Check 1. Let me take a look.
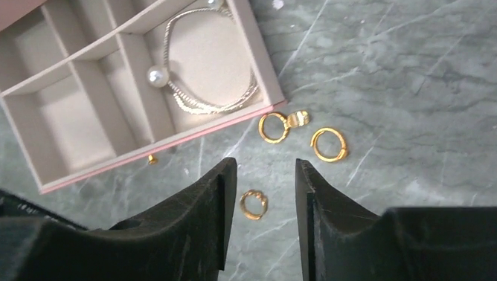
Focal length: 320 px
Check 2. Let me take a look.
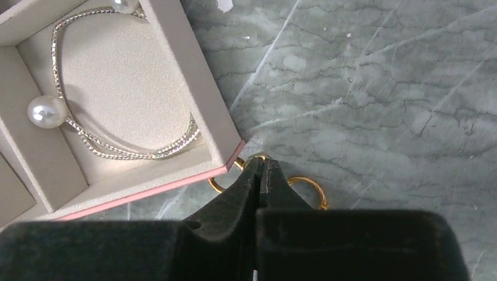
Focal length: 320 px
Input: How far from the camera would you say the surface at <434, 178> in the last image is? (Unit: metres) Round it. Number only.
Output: 0.14
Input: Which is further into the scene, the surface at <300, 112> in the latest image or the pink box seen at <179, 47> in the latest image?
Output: surface at <300, 112> in the latest image
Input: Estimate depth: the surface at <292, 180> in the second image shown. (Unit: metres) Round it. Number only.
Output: 0.16
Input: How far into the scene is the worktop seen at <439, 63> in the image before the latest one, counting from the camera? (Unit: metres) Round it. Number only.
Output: 0.17
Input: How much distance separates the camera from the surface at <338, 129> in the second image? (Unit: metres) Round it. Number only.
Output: 0.14
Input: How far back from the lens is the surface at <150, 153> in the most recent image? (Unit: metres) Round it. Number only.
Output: 0.16
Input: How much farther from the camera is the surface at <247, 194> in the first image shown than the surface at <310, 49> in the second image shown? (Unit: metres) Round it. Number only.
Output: 0.10
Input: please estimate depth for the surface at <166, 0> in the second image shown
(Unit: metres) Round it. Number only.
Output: 0.12
